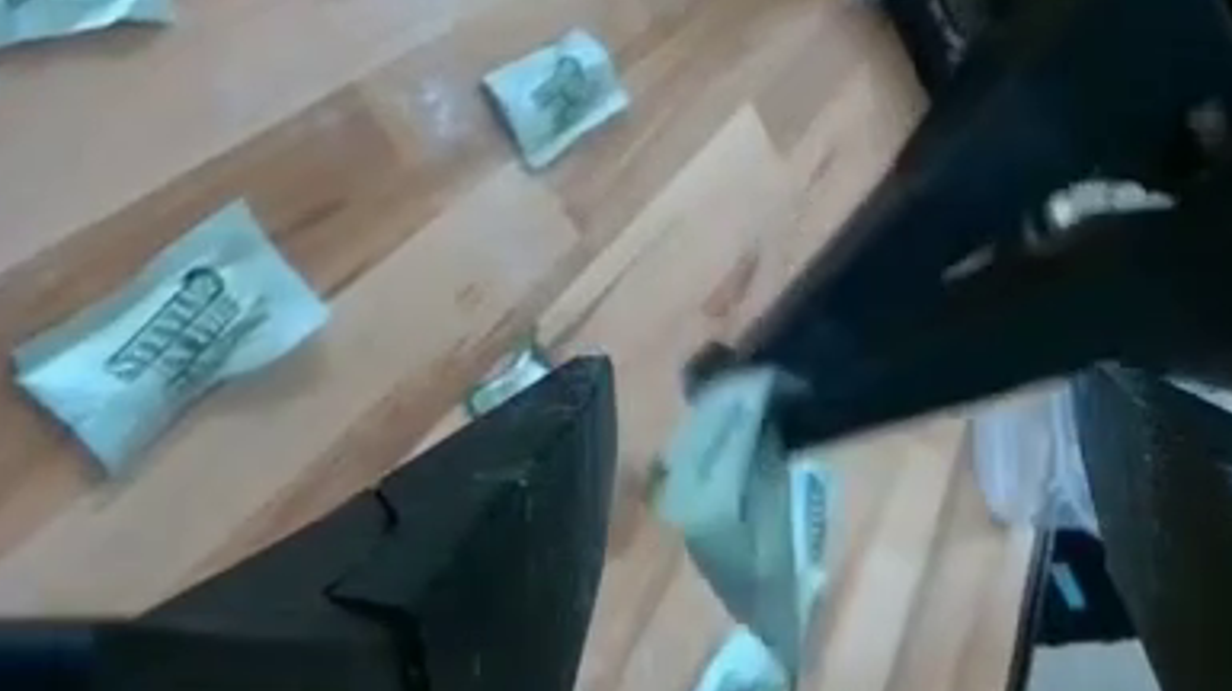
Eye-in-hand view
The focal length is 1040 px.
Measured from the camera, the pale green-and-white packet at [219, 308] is 232 mm away.
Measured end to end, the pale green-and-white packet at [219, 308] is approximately 60 mm.
